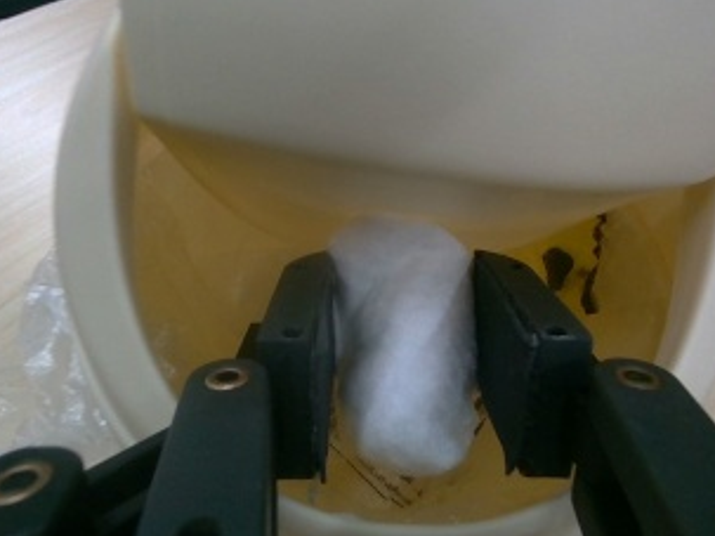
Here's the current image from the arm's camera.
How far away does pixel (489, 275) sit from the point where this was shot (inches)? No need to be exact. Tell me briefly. Approximately 4 inches.
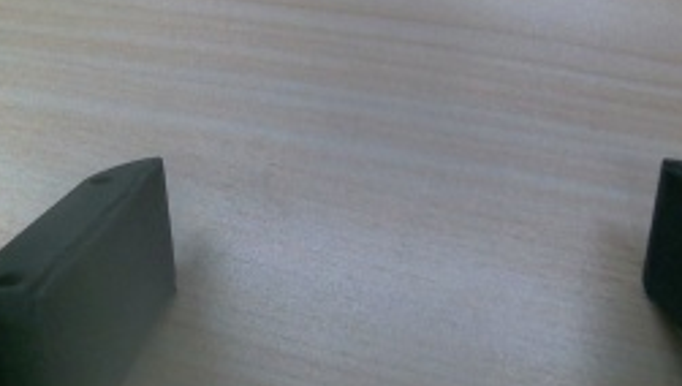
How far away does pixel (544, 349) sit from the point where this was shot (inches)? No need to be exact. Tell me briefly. Approximately 4 inches.
